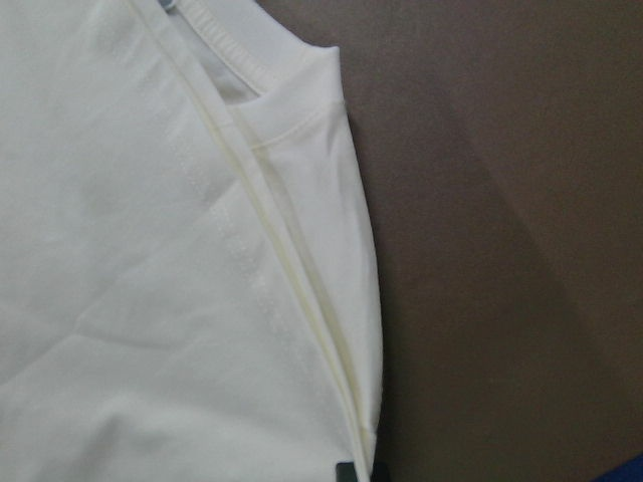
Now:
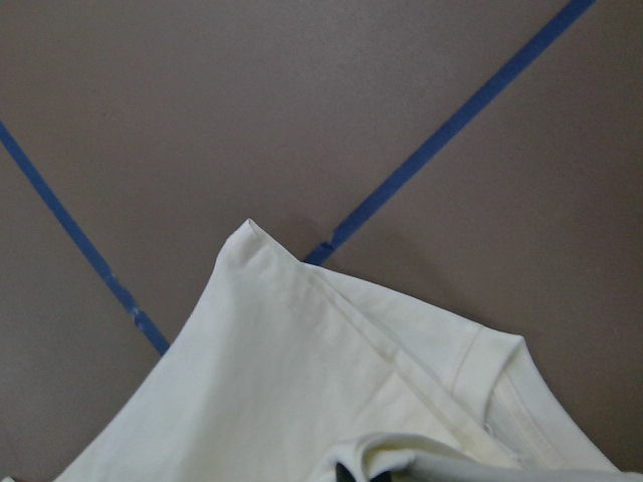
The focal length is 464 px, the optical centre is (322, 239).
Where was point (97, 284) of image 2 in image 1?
out of view
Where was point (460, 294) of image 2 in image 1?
out of view
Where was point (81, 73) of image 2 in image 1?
out of view
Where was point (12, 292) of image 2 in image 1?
out of view
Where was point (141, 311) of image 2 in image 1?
out of view
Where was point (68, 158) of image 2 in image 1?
out of view
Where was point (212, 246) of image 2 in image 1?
out of view
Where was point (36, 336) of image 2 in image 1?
out of view
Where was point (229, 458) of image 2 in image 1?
out of view
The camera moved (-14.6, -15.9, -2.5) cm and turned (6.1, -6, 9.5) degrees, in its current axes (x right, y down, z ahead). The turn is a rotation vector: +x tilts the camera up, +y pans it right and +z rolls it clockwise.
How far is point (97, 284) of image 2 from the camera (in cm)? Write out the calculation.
Same point in image 1: out of view, so can't triangulate
Depth by eye ≈ 32.9 cm
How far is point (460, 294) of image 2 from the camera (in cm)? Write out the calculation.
Same point in image 1: out of view, so can't triangulate
Depth by eye ≈ 26.5 cm
